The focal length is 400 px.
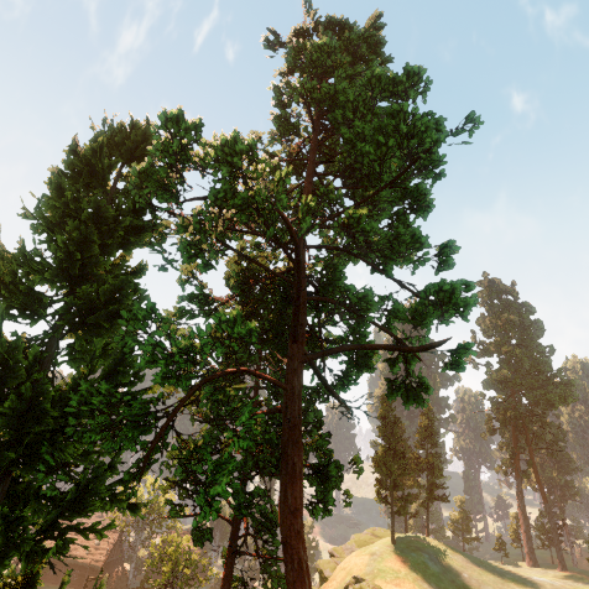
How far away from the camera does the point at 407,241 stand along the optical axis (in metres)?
16.9

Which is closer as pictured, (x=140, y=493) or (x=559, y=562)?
(x=559, y=562)

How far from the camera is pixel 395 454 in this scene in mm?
49351

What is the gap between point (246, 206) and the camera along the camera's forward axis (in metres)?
14.9

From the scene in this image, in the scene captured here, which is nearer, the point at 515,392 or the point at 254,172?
the point at 254,172

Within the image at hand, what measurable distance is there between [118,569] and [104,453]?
6402 centimetres

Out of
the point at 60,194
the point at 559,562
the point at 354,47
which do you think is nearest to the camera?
the point at 60,194

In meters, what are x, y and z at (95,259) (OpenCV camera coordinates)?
(-8.62, -1.57, 16.30)

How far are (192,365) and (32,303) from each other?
6889mm

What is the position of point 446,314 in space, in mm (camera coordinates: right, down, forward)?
(6473, 799, 17978)

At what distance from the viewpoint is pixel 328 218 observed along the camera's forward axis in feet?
55.0

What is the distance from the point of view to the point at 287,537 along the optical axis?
1228 cm

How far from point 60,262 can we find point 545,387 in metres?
69.1

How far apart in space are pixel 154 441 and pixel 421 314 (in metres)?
10.2

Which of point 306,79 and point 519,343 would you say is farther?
point 519,343

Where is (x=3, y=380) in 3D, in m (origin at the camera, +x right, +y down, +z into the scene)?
(-9.13, 2.66, 11.72)

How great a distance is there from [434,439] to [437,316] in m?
48.8

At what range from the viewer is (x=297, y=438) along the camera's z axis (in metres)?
13.6

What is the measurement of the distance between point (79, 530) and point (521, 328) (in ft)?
228

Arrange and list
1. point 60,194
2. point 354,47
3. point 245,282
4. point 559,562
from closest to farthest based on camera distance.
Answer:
point 60,194
point 245,282
point 354,47
point 559,562

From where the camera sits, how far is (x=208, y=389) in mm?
15854

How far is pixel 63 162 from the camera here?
17236mm

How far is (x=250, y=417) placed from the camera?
38.9 feet
